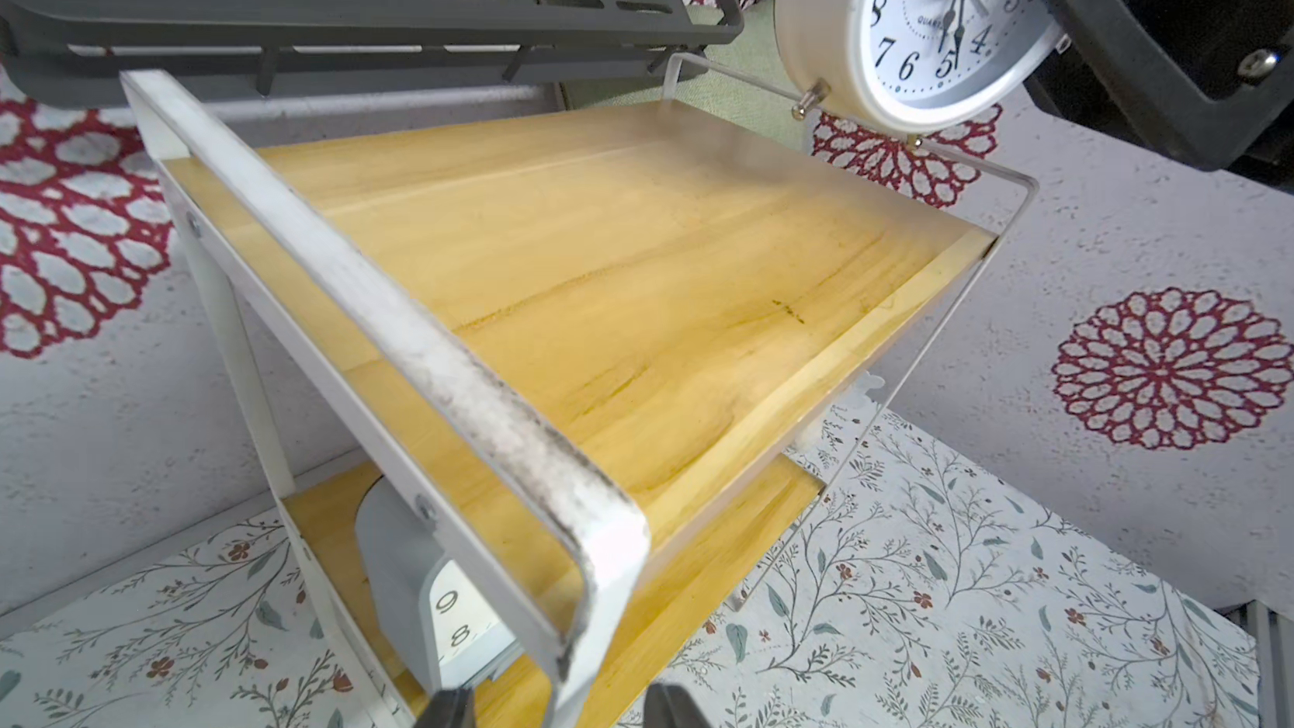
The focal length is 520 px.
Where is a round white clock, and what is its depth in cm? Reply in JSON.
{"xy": [921, 36], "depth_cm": 16.9}
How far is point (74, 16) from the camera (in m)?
0.19
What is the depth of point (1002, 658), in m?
0.47
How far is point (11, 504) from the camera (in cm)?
36.4
